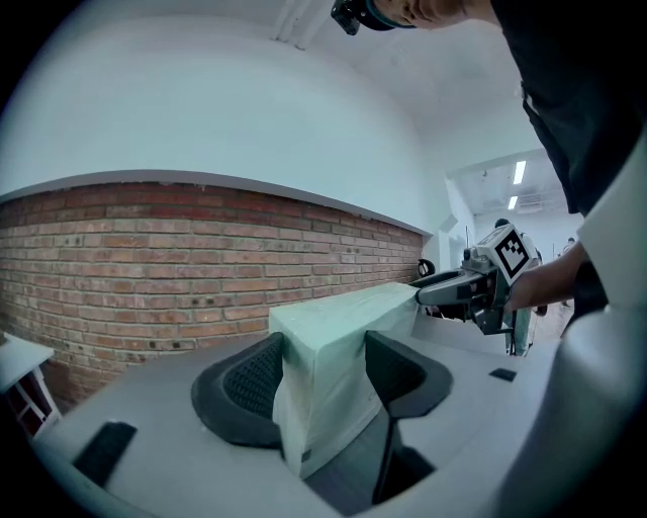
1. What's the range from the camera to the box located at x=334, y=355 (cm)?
8.1 cm.
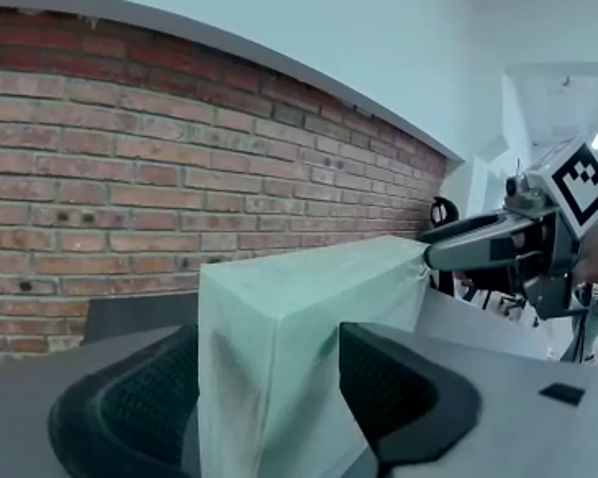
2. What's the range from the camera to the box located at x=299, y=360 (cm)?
9.5 cm.
